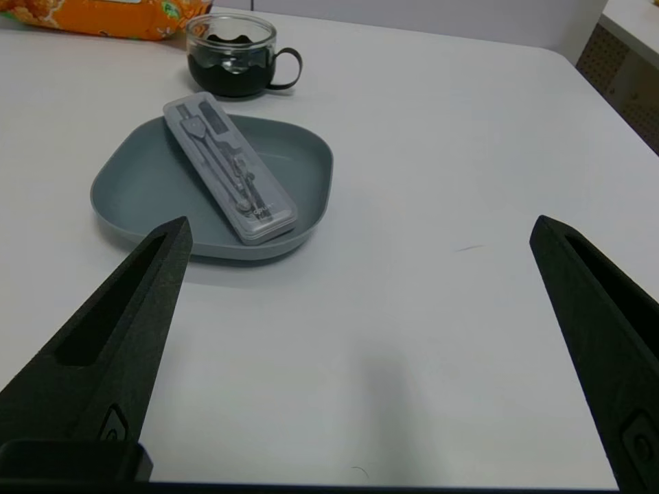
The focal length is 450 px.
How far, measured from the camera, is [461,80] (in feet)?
1.540

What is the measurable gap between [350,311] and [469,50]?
44.0 centimetres

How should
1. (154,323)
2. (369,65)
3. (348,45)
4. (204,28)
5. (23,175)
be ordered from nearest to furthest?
(154,323)
(23,175)
(204,28)
(369,65)
(348,45)

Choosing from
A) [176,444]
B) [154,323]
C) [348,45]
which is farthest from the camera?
[348,45]

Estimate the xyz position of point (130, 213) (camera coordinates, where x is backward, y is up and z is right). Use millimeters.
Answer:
(-257, 19, -116)

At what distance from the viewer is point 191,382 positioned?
0.192 m

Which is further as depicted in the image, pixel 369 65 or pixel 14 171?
pixel 369 65

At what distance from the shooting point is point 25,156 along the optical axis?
294mm

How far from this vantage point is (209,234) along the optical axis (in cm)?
25.5

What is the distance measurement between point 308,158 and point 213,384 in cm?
17.3

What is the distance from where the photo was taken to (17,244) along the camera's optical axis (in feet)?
0.782

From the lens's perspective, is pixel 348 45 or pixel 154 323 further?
pixel 348 45

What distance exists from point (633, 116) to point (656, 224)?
77.8 cm

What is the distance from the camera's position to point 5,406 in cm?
6.3

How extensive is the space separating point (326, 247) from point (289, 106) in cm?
17.7

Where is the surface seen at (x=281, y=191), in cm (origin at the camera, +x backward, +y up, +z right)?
(-26.2, 3.3, -2.8)

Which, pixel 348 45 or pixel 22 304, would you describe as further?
pixel 348 45

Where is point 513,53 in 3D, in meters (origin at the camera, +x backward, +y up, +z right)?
(-0.548, 0.237, 0.226)

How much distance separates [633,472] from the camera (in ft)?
0.247

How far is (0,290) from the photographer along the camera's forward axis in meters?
0.216

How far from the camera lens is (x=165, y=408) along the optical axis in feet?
0.599

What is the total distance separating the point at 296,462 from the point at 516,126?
35.3 cm

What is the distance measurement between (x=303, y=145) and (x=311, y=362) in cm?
16.4
